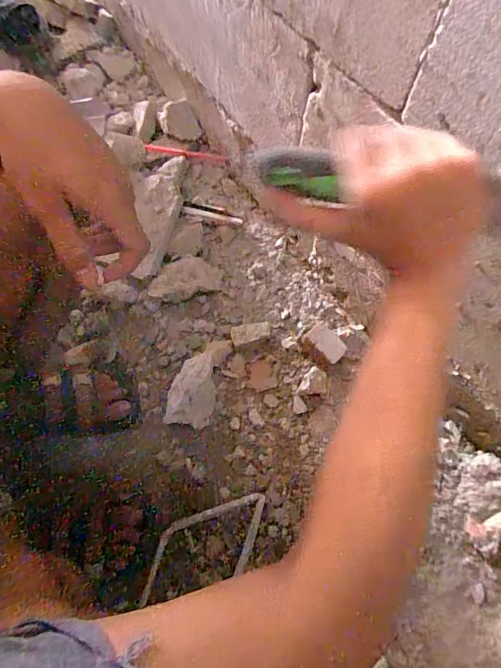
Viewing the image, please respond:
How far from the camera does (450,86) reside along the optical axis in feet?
1.11

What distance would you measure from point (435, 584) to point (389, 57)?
63.1 centimetres

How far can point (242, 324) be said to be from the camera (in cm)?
71.6

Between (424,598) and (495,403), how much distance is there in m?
0.28

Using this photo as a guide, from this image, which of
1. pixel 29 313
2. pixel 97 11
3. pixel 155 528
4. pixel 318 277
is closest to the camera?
pixel 155 528

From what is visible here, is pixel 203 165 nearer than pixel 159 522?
No

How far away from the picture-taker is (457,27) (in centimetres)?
30.6

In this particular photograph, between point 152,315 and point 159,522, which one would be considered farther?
point 152,315

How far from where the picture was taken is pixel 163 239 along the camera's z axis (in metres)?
0.71

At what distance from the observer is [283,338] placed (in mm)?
709

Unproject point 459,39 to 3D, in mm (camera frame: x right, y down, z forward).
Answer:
(155, -218, 311)

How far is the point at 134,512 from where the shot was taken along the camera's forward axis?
0.60 m

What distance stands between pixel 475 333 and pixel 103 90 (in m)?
0.85

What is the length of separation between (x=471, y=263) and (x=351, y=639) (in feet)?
1.61

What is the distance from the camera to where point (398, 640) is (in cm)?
54.5

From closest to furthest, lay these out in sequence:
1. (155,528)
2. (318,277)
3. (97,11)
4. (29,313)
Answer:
1. (155,528)
2. (29,313)
3. (318,277)
4. (97,11)

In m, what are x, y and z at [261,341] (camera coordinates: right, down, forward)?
(0.019, 0.012, 0.702)

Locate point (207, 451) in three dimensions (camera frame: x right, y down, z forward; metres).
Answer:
(-0.065, 0.180, 0.644)

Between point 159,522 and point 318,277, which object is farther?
point 318,277

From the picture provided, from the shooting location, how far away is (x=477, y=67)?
12.26 inches

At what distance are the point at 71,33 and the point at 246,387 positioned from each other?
32.31 inches

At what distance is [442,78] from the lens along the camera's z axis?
1.116 feet

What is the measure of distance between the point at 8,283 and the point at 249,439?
1.436ft
